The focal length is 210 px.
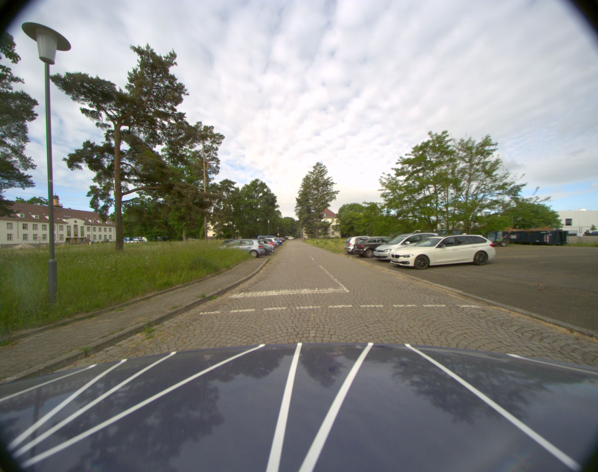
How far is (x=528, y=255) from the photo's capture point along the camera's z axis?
1246cm

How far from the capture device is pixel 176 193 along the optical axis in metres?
14.7

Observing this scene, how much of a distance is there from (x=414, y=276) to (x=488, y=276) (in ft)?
7.99

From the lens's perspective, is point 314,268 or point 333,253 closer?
point 314,268

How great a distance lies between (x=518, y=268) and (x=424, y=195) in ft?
39.5

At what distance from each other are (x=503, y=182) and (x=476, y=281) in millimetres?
17321

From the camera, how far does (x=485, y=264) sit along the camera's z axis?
9.40 m

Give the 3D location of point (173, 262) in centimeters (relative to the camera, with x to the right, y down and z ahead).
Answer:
(-488, 92, 809)

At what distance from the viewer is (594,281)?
6.55 metres

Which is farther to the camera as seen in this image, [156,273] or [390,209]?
[390,209]

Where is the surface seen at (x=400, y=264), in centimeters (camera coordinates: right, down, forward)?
(454, 117, 949)

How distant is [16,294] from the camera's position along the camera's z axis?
428 cm

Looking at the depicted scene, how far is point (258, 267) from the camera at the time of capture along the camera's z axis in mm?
11285

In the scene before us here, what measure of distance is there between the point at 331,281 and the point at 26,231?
396 feet

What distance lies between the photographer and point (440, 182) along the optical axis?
17113 mm

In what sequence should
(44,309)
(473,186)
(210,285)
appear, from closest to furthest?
(44,309) → (210,285) → (473,186)

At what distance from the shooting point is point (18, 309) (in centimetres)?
381

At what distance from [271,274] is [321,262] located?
4.49 metres

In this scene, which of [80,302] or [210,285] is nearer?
[80,302]

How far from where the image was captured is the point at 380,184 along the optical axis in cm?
2042

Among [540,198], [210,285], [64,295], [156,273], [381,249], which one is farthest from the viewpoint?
[540,198]

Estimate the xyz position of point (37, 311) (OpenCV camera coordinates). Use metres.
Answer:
(-4.77, 1.32, 3.82)

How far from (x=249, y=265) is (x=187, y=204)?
22.2 ft
